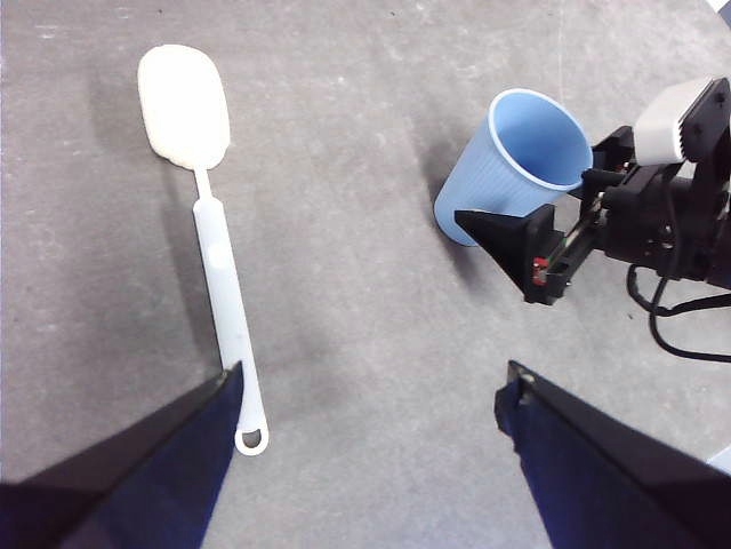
Let me know the depth of the blue cup seen at x=501, y=173. Use millimetres.
351 mm
How far into the scene is point x=159, y=379, counting from the camera? Use millimetres.
311 mm
Would the cup brush seen at x=224, y=296 be farther from the viewpoint than point x=553, y=170? (Y/N)
N
Which one is less deep in the scene, point x=411, y=239 or point x=50, y=200?
point x=50, y=200
What's the camera depth reading for point x=292, y=372? Use millimetres.
339 mm
At what distance from the camera does point x=452, y=240 appear? Use millimetres.
436 mm
Estimate how far point x=363, y=216 lies from the cup brush seen at x=224, y=296 in the physical scene. Use millimetres.
137 mm
Could you estimate how far point x=363, y=216 is from the camera? Use millimetres.
416 mm
